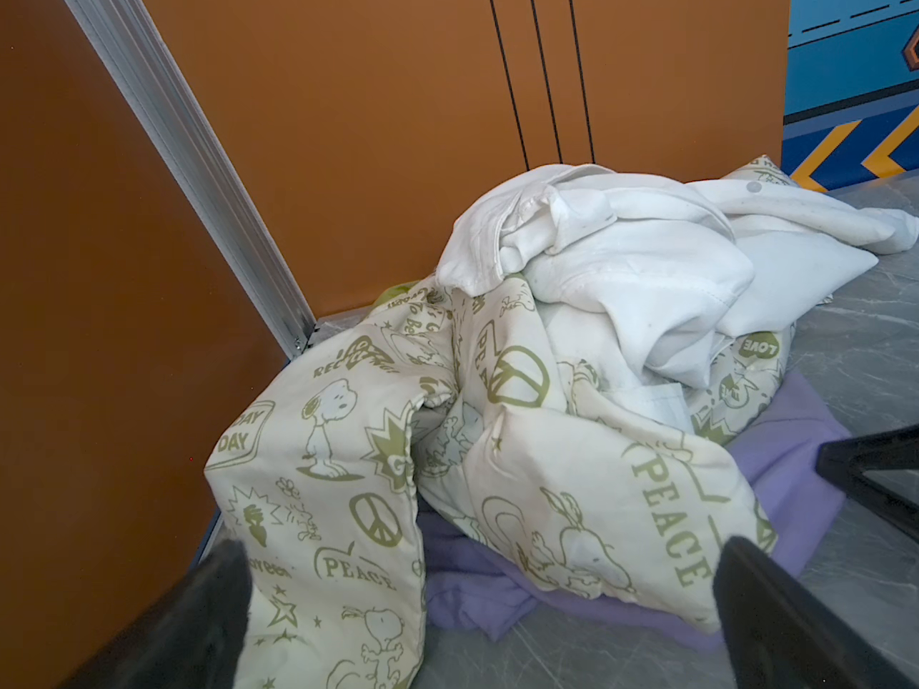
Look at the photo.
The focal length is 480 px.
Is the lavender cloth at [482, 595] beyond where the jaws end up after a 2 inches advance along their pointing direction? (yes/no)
Yes.
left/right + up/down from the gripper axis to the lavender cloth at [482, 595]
Left 0.2 inches, then down 7.0 inches.
